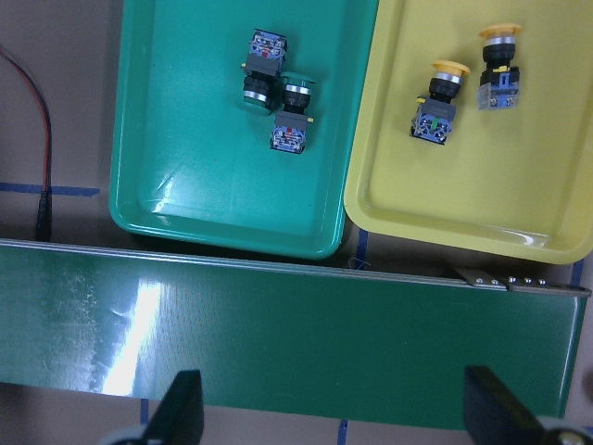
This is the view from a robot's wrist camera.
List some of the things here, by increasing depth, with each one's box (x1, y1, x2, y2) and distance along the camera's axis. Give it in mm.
- yellow plastic tray: [345, 0, 593, 263], 460 mm
- green plastic tray: [110, 0, 377, 259], 473 mm
- black power connector cable: [0, 45, 52, 241], 491 mm

